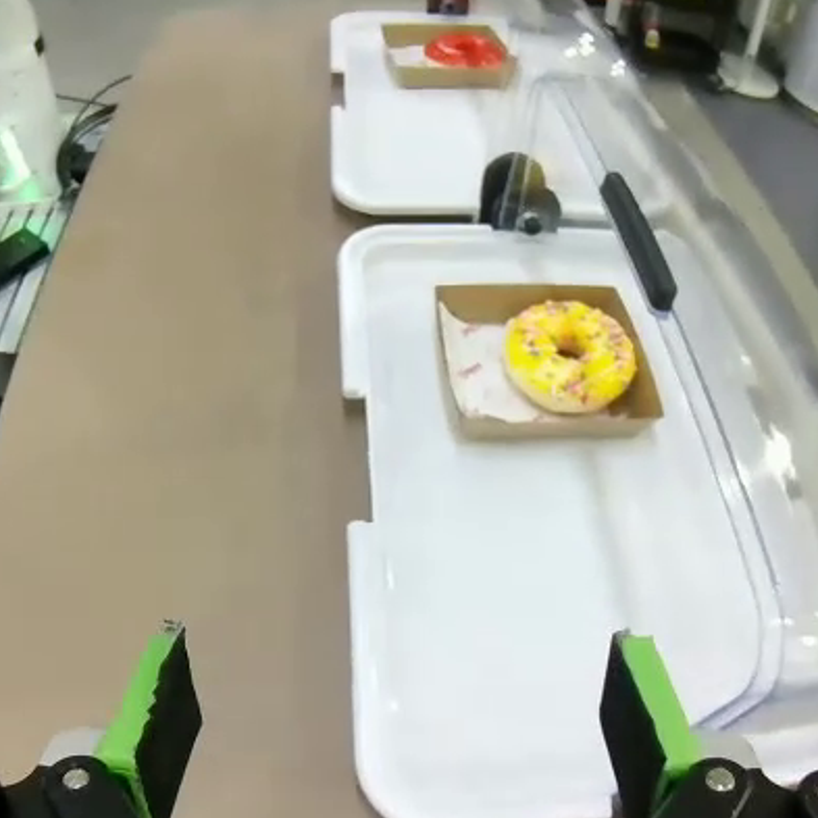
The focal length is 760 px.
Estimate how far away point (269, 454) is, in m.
0.498
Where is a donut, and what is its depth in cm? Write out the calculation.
Position in the image: (571, 361)
Opposite edges: (504, 358), (633, 358)
Size in the image = 633 - 504 = 129 px
Real size ~ 9.1 cm
Depth = focal length * real size / size in the image = 760 * 9.1 / 129 = 53.6 cm
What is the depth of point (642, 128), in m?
0.399
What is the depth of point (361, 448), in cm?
50.1
